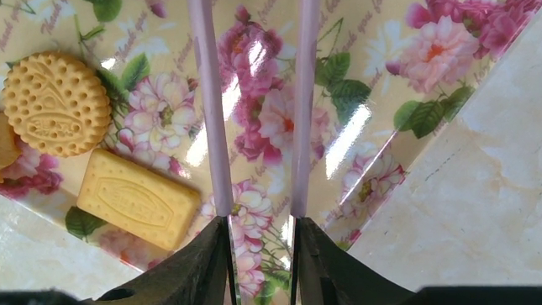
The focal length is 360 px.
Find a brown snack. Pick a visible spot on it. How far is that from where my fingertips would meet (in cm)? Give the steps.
Where the fingertips would meet: at (265, 223), depth ≈ 14.9 cm
Brown snack: at (55, 99), depth ≈ 16.2 cm
Ahead = object depth - fingertip depth = 16.2 - 14.9 = 1.3 cm
Right of the fingertips ≈ -9.5 cm
Down from the fingertips ≈ -5.3 cm
Distance = sqrt(ahead^2 + right^2 + down^2) = sqrt(1.3^2 + (-9.5)^2 + (-5.3)^2) = 11.0 cm
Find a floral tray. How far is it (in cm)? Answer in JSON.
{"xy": [419, 27], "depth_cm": 15.4}
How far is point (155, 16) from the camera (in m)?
0.158
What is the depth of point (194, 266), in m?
0.091
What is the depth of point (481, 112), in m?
0.167
